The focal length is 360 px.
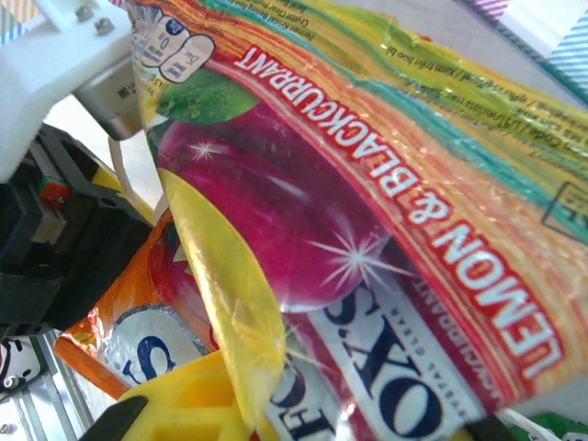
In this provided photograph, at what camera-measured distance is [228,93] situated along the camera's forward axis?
0.080 meters

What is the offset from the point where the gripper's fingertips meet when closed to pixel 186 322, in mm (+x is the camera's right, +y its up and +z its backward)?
(-32, 5, -14)

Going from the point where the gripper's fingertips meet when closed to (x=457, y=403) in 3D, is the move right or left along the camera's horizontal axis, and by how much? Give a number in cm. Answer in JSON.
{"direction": "right", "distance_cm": 2.1}

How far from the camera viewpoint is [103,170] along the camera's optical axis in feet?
0.548

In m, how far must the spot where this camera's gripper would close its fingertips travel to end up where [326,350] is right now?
0.041

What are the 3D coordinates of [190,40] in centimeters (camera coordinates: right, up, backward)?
(-2.5, 4.5, -9.0)

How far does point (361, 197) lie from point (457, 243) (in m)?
0.017

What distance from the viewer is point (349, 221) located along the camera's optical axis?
0.202 feet

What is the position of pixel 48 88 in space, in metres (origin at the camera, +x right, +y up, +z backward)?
(-0.069, 0.038, -0.102)

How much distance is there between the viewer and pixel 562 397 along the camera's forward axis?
0.365m

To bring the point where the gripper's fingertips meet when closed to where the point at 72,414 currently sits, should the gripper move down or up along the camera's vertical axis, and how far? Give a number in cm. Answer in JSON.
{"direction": "down", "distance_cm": 18.4}

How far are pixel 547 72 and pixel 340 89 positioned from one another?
555 millimetres

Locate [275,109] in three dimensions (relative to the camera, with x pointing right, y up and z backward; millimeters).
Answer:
(-3, 23, -75)

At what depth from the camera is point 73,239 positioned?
0.399ft

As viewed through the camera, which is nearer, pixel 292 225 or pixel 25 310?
pixel 292 225

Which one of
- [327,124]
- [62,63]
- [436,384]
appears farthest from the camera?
[62,63]

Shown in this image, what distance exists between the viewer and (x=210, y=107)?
0.079m

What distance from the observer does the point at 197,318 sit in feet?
0.346

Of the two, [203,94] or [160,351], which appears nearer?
[203,94]

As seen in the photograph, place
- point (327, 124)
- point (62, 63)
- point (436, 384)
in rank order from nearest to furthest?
point (436, 384) < point (327, 124) < point (62, 63)

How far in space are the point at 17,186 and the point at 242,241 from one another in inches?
3.37

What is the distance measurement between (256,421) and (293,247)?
0.092 ft

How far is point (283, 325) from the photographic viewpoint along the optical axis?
0.191 ft

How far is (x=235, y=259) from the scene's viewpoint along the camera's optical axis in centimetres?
6.6

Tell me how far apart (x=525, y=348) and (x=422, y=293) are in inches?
0.60

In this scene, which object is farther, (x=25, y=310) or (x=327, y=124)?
(x=25, y=310)

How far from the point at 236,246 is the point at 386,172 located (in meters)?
0.031
